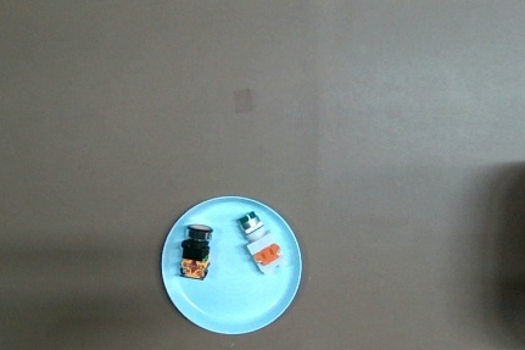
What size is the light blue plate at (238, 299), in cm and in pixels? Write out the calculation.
Actual size ≈ 18.6 cm
Opposite edges: (162, 265), (301, 265)
Size in the image = 301 - 162 = 139 px
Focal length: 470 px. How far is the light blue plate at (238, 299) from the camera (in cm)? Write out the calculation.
Depth = focal length · actual size / size in the image = 470 · 18.6 / 139 = 62.9 cm
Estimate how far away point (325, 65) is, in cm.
61.2
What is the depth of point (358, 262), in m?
0.63
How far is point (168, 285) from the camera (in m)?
0.64
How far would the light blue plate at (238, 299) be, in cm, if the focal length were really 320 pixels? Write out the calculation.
Depth = focal length · actual size / size in the image = 320 · 18.6 / 139 = 42.8 cm
